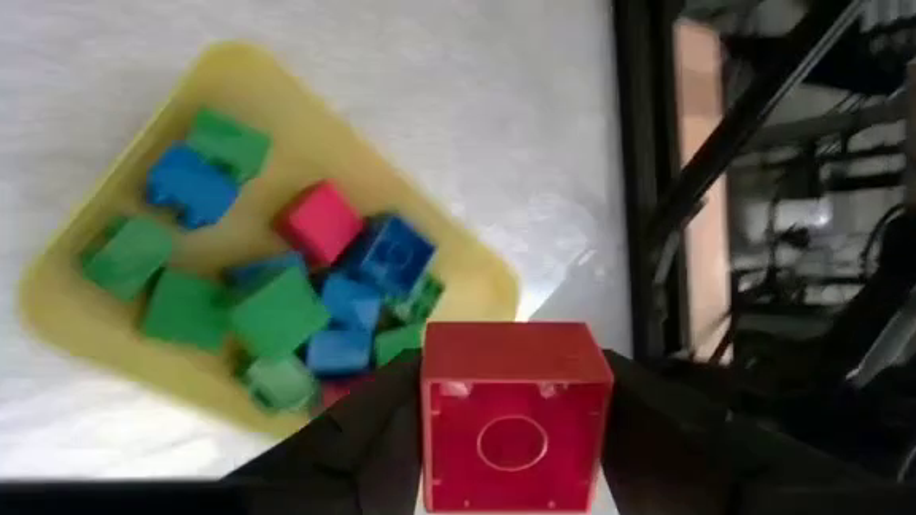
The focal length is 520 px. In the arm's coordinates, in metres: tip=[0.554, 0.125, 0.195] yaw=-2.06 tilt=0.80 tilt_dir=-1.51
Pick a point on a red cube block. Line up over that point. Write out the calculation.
Red cube block: pixel (512, 417)
Going straight down, the gripper lands at: (245, 337)
Error right in the image: about -0.012 m (as if seen from straight overhead; perspective puts the point's pixel right of the landing spot)
Error up in the image: about -0.004 m
Image right, in the arm's axes = (cos(yaw), sin(yaw)) = (cos(-2.06), sin(-2.06)) = (-0.470, -0.883)
Image up, in the arm's axes = (-sin(yaw), cos(yaw)) = (0.883, -0.470)
Move = error right * image right + error up * image up = -0.012 * (-0.470, -0.883) + (-0.004) * (0.883, -0.470) = (0.002, 0.012) m
New position = tip + move = (0.554, 0.125) + (0.002, 0.012) = (0.556, 0.137) m
Length of the move = sqrt(0.002^2 + 0.012^2) = 0.012 m
Already lined up (within 0.02 m)? 0.012 < 0.02, so yes
